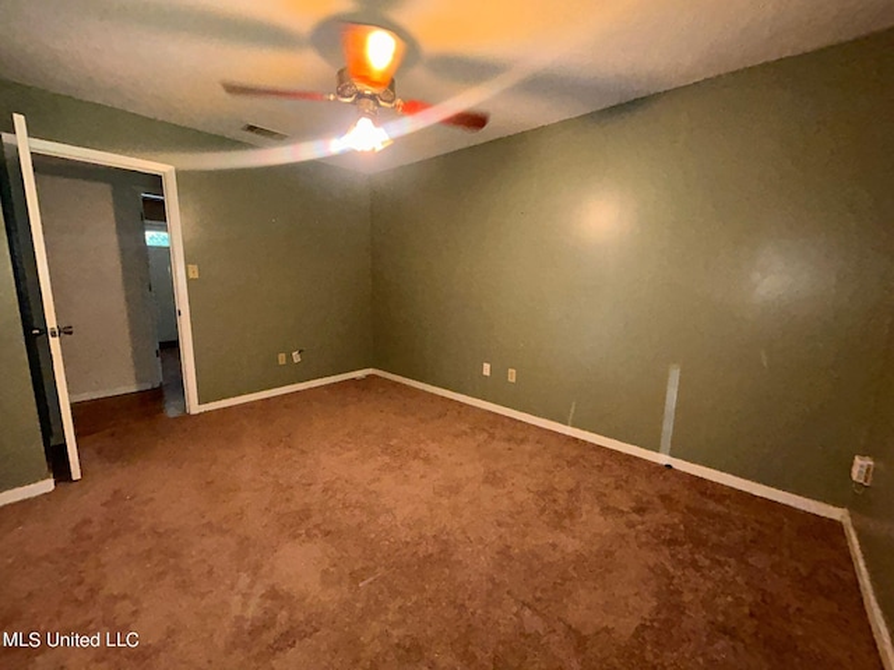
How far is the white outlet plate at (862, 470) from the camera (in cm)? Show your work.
Endpoints: (866, 456), (860, 485)
True size ≈ 14.4 cm
Size in pixels = √((866 - 860)² + (485 - 456)²) = 30 px
Focal length ≈ 380 px
Depth = focal length × true size / size in pixels = 380 × 14.4 / 30 = 182.4 cm
